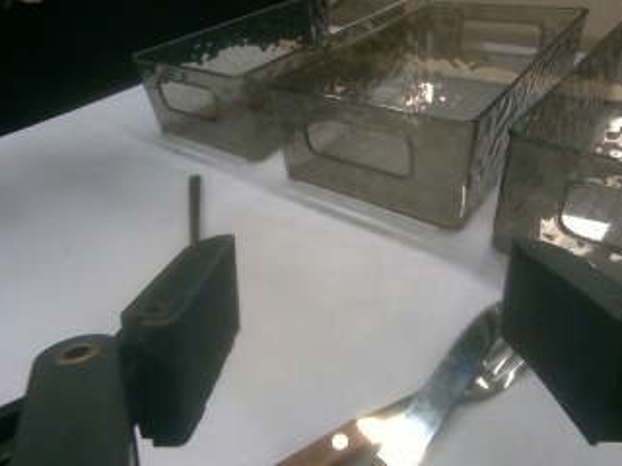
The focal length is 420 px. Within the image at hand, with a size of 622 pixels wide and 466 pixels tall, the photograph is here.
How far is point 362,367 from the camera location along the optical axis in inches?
7.99

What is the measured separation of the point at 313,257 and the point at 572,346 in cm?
20.0

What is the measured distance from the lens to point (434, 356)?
20.2 centimetres

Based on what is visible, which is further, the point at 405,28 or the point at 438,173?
the point at 405,28

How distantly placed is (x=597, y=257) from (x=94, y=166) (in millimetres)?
408

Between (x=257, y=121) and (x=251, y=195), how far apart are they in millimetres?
66

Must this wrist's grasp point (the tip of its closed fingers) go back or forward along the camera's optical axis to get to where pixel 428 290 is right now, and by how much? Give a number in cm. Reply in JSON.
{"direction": "forward", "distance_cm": 12.3}

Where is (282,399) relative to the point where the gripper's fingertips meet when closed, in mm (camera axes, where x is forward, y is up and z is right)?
(84, -70, -27)

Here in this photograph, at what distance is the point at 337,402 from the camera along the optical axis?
19.1cm

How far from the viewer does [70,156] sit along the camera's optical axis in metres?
0.428

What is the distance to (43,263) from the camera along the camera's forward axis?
30.0cm

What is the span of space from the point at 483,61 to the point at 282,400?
41.2 cm

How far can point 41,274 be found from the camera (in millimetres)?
290

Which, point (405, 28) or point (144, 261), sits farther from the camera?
point (405, 28)

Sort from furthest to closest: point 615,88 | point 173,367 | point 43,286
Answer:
point 615,88
point 43,286
point 173,367

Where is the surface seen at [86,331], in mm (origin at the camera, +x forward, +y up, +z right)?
(246, -56, -127)

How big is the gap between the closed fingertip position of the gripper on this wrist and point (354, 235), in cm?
16.9

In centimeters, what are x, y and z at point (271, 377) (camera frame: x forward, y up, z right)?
(20.6, -7.0, -1.9)

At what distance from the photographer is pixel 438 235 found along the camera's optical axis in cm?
26.9

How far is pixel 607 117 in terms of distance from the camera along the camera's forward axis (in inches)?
13.99

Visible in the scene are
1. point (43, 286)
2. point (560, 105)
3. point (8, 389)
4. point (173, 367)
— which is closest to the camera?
point (173, 367)

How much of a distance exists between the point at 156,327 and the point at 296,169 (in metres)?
0.274

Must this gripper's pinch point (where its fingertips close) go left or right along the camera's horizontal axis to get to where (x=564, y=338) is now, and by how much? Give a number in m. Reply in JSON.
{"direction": "right", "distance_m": 0.033}

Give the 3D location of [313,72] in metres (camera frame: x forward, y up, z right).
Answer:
(0.335, 0.127, 0.003)

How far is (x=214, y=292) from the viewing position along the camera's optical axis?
84 mm

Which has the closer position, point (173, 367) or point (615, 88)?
point (173, 367)

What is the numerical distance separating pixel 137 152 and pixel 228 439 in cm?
31.6
